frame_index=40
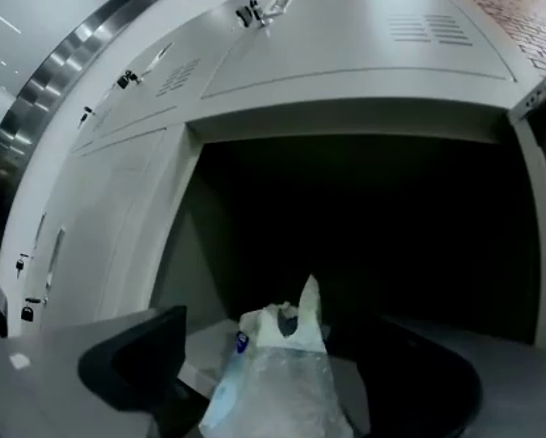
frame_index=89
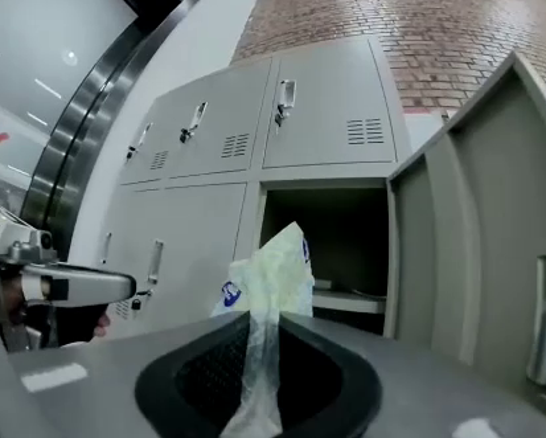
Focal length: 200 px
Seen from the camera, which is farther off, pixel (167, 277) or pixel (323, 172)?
Pixel (167, 277) is further away.
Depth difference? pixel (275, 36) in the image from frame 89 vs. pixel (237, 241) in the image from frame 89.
My estimate is 84.1cm.
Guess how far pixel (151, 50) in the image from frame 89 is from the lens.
Close to 69.5cm.
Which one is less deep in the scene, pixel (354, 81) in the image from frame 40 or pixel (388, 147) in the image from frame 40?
Pixel (354, 81) in the image from frame 40.
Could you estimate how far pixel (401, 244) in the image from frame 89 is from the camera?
The camera is 28.1cm from pixel (401, 244) in the image from frame 89.
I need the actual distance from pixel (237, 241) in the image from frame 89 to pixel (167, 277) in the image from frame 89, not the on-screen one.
20.3cm
